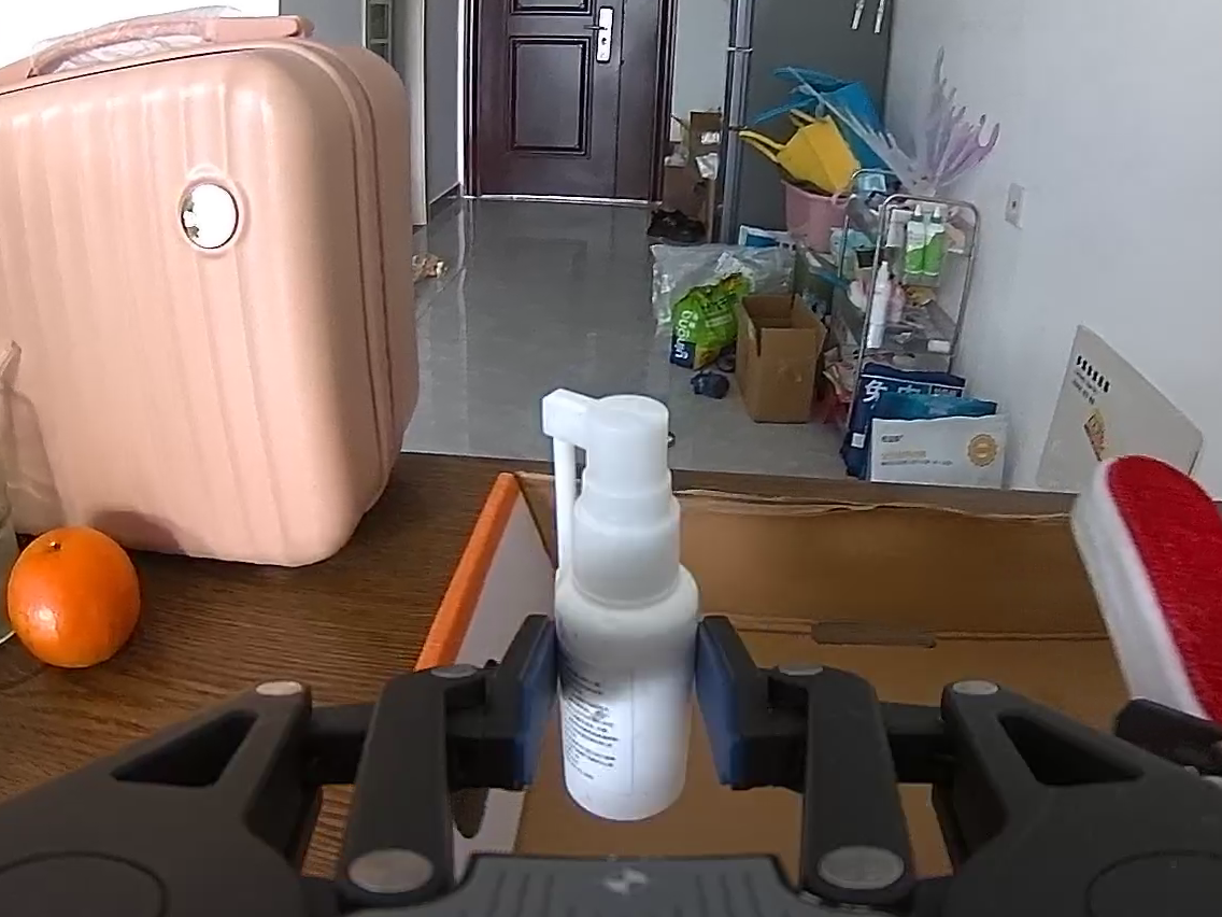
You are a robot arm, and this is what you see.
the white spray bottle breadth (centimetres) = 2.4
further back: the open cardboard box or the white spray bottle = open cardboard box
the pink suitcase range from camera (centimetres) = 27.8
3D distance between the white spray bottle seen at (624,626) and the wooden table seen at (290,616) (centimetres) = 25.9
